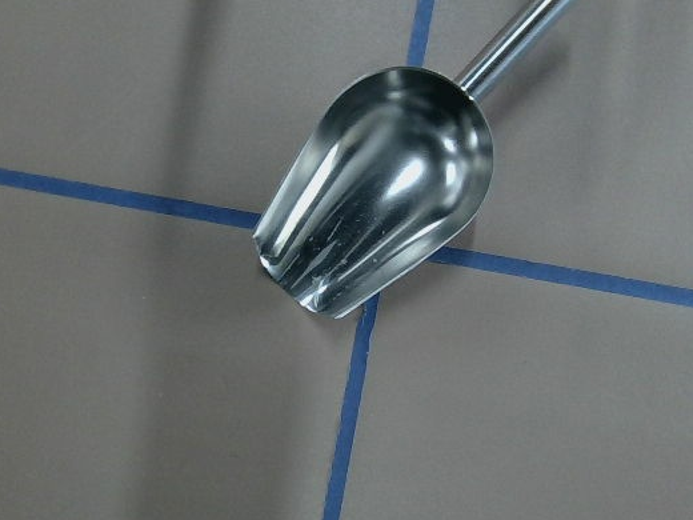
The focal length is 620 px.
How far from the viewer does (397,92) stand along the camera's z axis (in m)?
0.333

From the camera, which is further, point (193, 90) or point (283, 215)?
point (193, 90)

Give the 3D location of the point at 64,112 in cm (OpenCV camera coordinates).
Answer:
(-17.1, -8.9, 37.7)

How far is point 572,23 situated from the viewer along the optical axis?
1.190ft

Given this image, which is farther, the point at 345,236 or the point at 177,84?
the point at 177,84

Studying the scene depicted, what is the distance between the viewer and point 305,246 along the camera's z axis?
0.350 meters

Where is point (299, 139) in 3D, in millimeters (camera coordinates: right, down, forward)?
(-28, -72, 370)

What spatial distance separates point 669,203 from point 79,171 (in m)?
0.351

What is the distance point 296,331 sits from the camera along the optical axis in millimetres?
366

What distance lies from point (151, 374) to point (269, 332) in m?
0.075

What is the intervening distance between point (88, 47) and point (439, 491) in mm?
338

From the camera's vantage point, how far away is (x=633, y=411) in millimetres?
354

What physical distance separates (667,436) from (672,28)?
239 millimetres

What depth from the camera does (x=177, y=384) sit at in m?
0.368

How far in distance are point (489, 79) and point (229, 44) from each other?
157mm

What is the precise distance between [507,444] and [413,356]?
2.93 inches

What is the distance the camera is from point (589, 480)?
35.4 centimetres

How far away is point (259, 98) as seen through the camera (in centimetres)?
37.1

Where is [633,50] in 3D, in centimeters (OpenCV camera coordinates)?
(16.9, -12.4, 36.0)

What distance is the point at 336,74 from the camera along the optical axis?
0.369m
